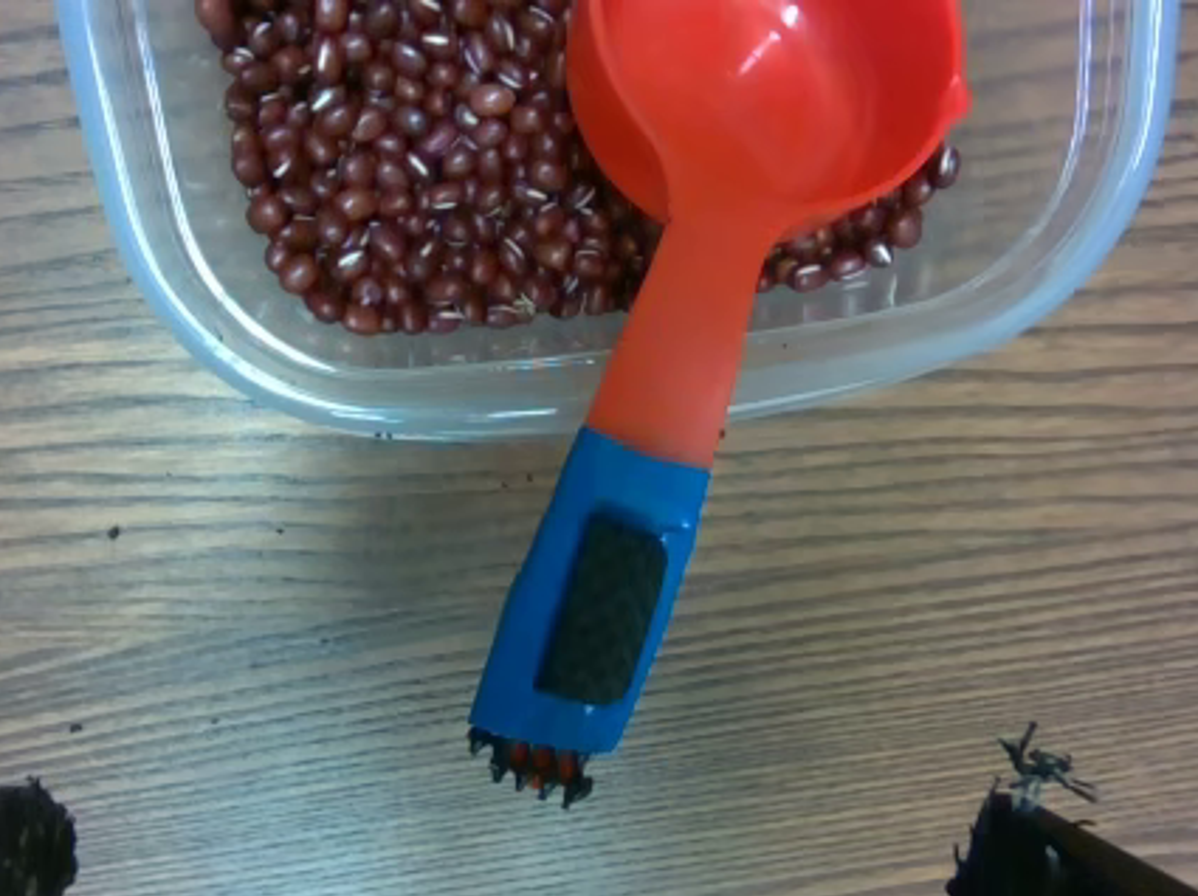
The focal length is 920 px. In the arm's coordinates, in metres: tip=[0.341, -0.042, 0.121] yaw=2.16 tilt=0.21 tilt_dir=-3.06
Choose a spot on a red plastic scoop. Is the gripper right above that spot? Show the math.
Red plastic scoop: at (759, 114)
Spot straight below the gripper: (498, 683)
Offset right in the picture ≈ 0.042 m
Offset up in the picture ≈ 0.081 m
Picture right, in the arm's axes = (cos(yaw), sin(yaw)) = (cos(2.16), sin(2.16)) = (-0.556, 0.831)
Picture up, in the arm's axes = (-sin(yaw), cos(yaw)) = (-0.831, -0.556)
Move = offset right × picture right + offset up × picture up = 0.042 × (-0.556, 0.831) + 0.081 × (-0.831, -0.556) = (-0.091, -0.010) m
Goal = tip + move = (0.341, -0.042) + (-0.091, -0.010) = (0.250, -0.052) m
Length of the move = √((-0.091)² + (-0.010)²) = 0.092 m
Lined up (within 0.02 m)? 0.092 ≥ 0.02, so no
